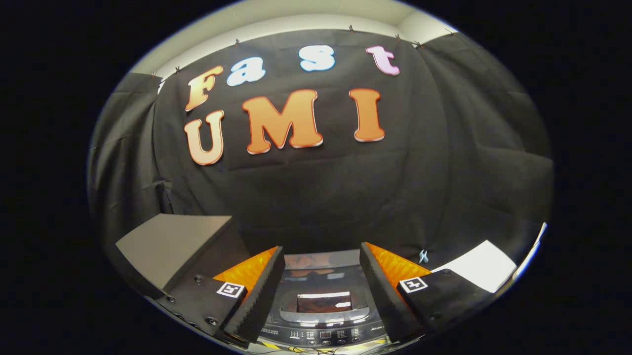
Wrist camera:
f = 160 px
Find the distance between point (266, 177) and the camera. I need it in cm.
Estimated at 78 centimetres.
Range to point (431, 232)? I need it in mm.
The camera is 927 millimetres from point (431, 232).
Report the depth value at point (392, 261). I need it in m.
Somewhere near 0.10 metres.
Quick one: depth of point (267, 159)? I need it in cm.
Around 75 centimetres.
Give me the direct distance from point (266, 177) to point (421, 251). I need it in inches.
Around 49 inches, point to point.
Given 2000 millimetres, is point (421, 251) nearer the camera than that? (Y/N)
Y
